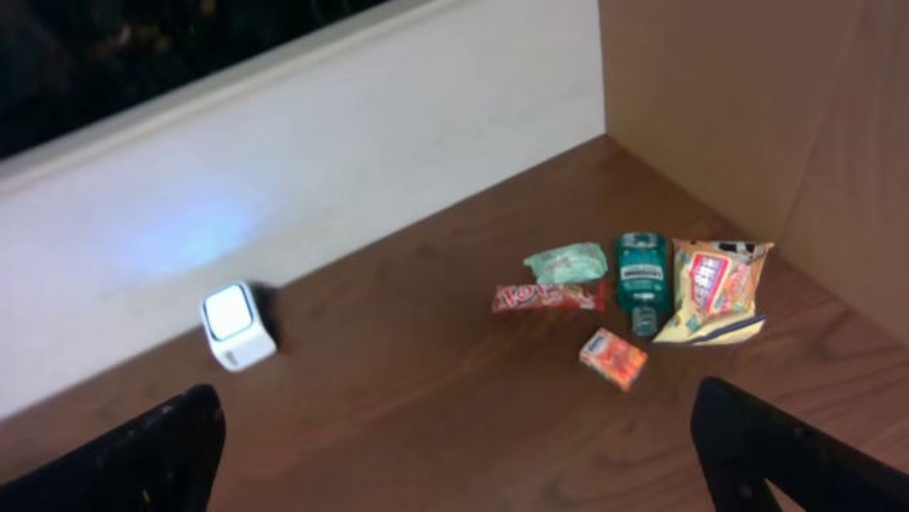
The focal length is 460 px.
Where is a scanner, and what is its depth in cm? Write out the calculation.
Pixel: (236, 327)
Endpoints: (235, 284), (242, 370)
Apparent size = sqrt((242 - 235)^2 + (370 - 284)^2) = 86 px
True size: about 14.4 cm
Distance = focal length * true size / apparent size = 460 * 14.4 / 86 = 77.0 cm
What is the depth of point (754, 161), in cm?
64.0
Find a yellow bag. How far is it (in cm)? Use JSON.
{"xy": [717, 285], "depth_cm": 59.8}
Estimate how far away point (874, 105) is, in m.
0.470
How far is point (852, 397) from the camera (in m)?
0.536
